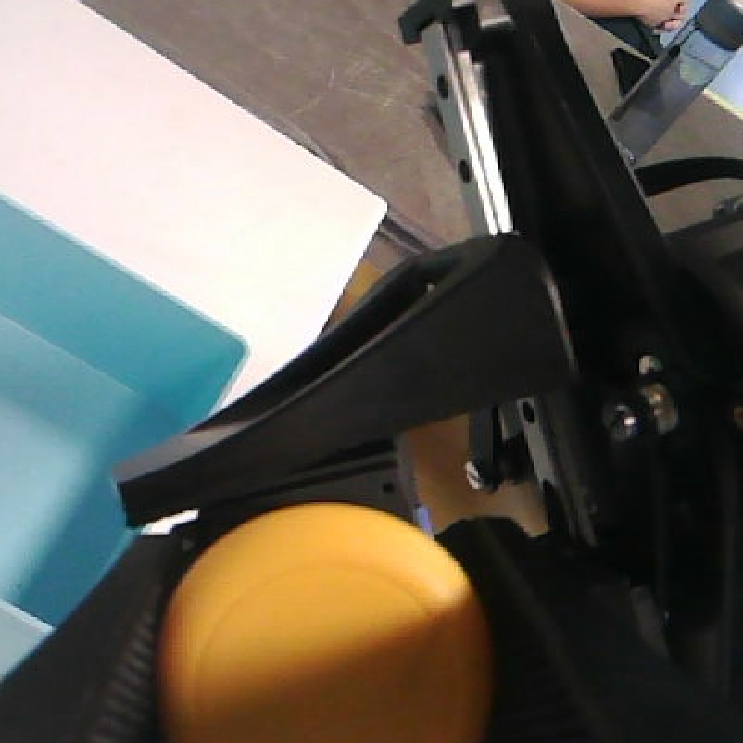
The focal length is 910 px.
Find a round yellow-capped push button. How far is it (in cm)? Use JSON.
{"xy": [325, 656], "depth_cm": 10.2}
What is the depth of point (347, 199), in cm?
92.1
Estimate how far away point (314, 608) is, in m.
0.102
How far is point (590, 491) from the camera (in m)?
0.156
